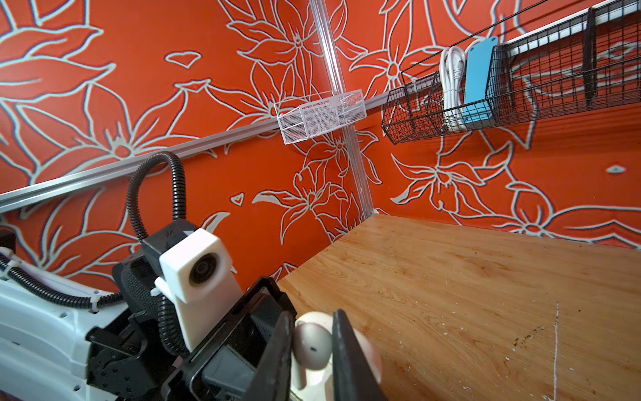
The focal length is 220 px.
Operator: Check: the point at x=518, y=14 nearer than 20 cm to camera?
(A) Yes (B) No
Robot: (B)
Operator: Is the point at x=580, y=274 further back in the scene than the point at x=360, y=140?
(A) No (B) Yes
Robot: (A)
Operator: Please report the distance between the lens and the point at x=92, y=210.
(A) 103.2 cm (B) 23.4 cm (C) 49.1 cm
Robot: (C)
